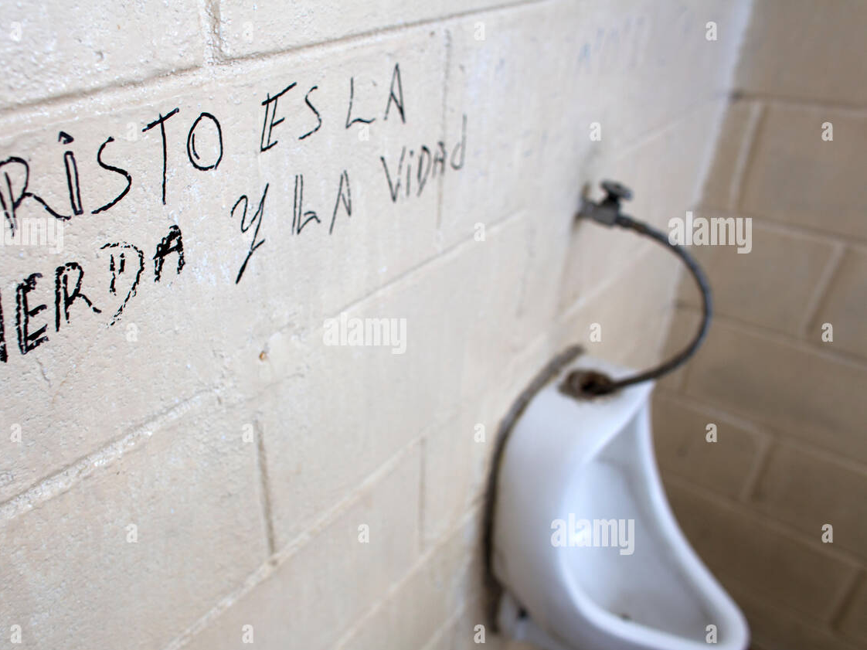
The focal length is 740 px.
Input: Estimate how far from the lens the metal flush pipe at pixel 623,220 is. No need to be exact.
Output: about 87 cm
